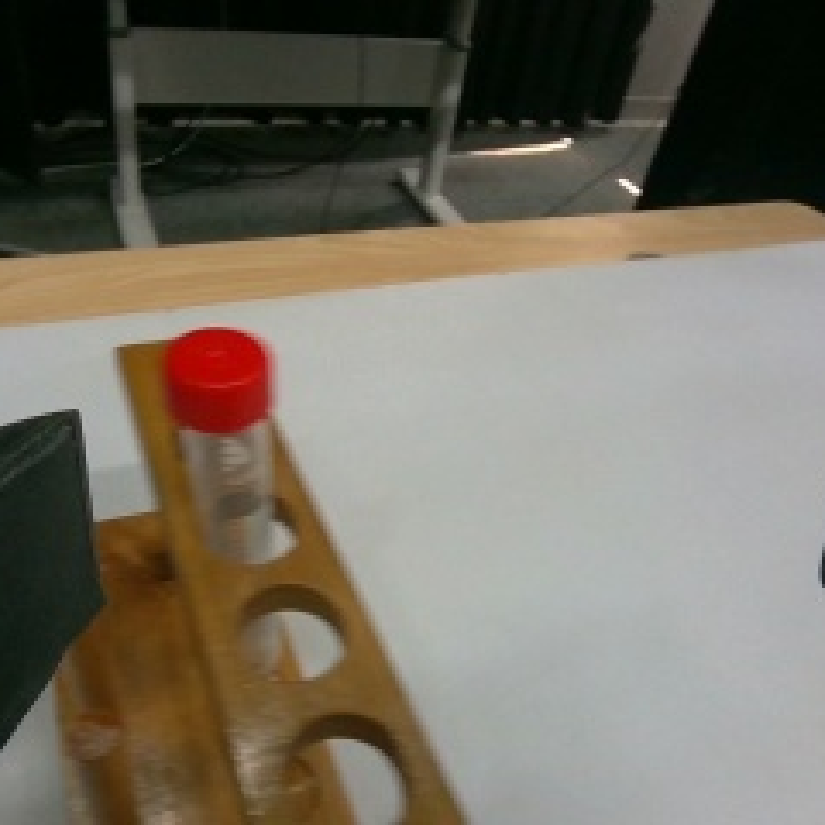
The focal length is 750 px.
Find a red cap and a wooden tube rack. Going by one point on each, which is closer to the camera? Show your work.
Red cap: pixel (218, 369), depth ≈ 13.7 cm
Wooden tube rack: pixel (194, 730), depth ≈ 20.3 cm
Depths: 13.7 < 20.3
Closer to the camera: red cap
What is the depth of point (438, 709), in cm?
23.4
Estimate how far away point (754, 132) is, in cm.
134.3
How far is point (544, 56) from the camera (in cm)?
231.9
